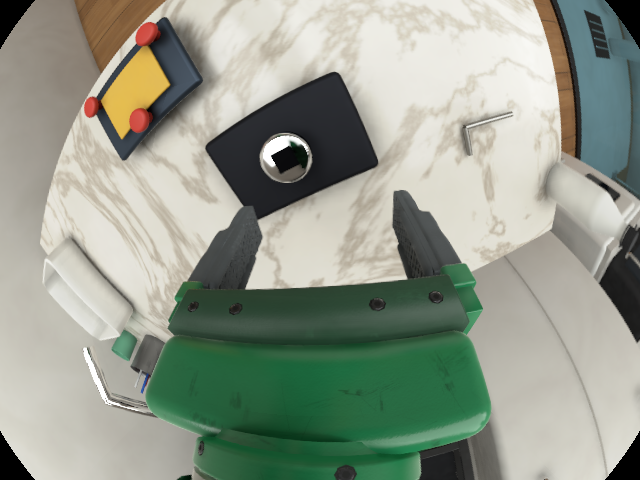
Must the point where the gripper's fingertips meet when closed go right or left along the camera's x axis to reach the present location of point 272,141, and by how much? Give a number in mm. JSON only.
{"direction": "left", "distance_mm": 44}

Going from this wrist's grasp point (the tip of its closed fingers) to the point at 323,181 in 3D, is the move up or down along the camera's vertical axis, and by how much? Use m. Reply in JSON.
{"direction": "up", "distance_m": 0.044}

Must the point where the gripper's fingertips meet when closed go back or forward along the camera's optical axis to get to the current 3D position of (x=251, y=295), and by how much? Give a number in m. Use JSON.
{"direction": "back", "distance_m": 0.083}

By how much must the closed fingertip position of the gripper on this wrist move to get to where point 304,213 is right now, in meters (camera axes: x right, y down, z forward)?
(-0.023, -0.017, 0.139)

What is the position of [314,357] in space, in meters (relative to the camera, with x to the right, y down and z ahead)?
(-0.001, 0.028, 0.049)

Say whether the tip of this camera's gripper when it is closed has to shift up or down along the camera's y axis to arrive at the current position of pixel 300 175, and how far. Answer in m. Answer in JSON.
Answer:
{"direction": "up", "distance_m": 0.042}

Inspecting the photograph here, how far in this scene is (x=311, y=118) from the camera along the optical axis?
192mm

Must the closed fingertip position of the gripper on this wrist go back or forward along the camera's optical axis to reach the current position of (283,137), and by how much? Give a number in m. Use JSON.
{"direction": "forward", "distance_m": 0.025}

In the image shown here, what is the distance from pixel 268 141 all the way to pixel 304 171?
0.04 meters

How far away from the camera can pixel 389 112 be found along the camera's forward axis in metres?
0.21

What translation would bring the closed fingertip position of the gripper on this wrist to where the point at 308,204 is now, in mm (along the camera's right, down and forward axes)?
(-17, -28, 131)

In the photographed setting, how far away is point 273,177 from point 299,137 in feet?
0.14

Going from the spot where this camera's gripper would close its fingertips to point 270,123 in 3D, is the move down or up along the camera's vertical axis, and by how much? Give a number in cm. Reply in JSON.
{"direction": "up", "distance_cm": 9.5}

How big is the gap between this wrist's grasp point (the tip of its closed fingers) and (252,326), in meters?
0.10

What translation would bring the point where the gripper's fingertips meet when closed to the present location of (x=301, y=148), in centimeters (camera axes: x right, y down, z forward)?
(-1.9, -6.2, 3.1)

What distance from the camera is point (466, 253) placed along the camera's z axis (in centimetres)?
33.5

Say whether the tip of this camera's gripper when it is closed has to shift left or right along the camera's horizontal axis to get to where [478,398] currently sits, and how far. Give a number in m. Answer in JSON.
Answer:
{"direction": "right", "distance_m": 0.032}

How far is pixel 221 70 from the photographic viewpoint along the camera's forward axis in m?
0.18

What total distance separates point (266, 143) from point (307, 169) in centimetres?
4.4

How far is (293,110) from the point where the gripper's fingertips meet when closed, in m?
0.11
